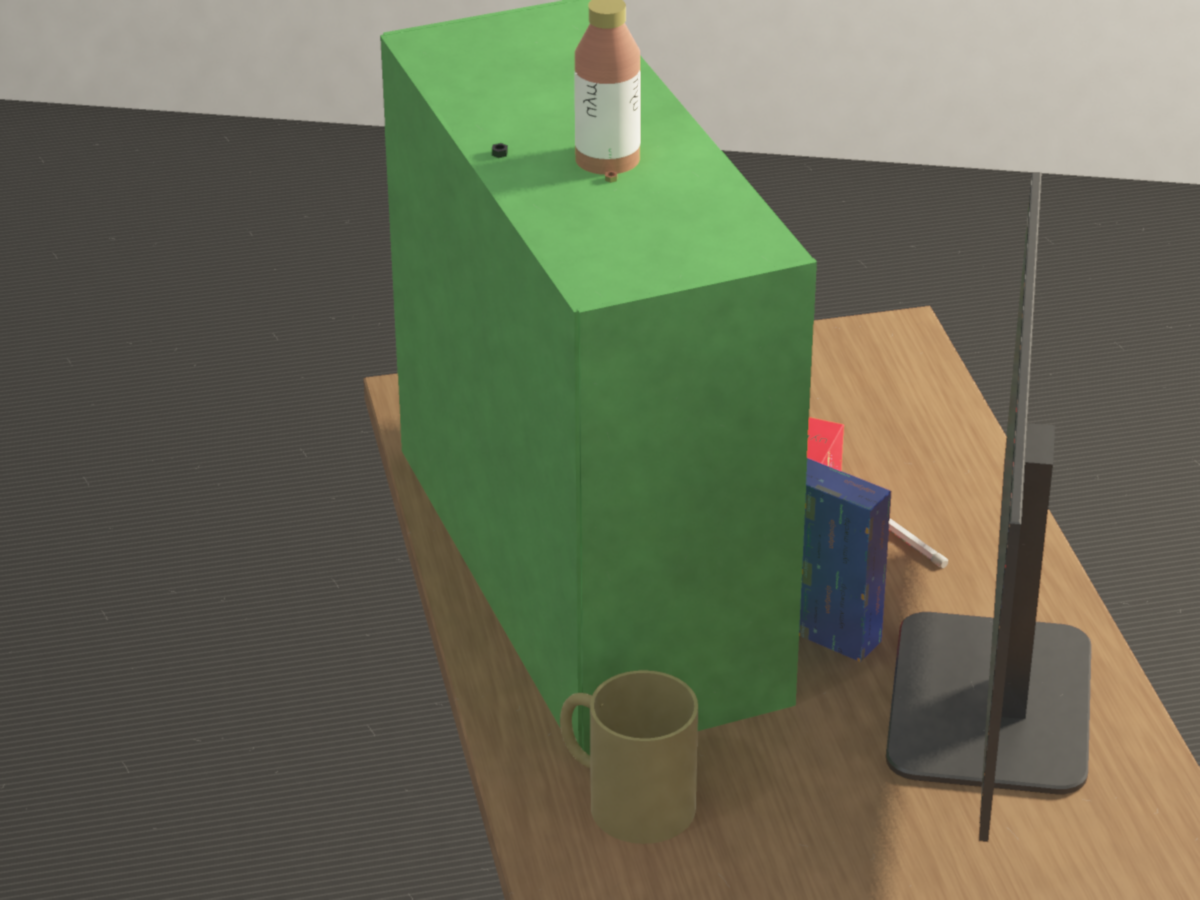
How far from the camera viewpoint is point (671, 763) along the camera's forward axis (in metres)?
2.354

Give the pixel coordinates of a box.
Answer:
(844,561)

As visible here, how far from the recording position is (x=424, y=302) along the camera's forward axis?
2.639m

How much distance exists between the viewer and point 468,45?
2.567 meters

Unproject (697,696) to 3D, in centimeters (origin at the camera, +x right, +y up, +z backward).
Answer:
(8.3, -21.0, -248.7)

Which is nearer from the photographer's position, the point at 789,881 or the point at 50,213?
the point at 789,881

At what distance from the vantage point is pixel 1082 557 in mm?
4164

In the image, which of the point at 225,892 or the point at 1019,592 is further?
the point at 225,892

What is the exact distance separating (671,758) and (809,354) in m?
0.343

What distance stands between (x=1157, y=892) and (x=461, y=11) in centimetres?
298.1

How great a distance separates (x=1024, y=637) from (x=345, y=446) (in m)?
2.078

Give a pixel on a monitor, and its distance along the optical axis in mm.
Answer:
(961, 643), 2590 mm

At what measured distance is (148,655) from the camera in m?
3.993

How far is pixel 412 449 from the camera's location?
280.4 centimetres

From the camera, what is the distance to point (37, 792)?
12.364 feet

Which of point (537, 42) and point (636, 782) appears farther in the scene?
point (537, 42)

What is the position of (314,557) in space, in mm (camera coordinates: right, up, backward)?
(-407, -153, -4169)

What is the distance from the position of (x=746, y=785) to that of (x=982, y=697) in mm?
232

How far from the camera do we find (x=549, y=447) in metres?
2.359
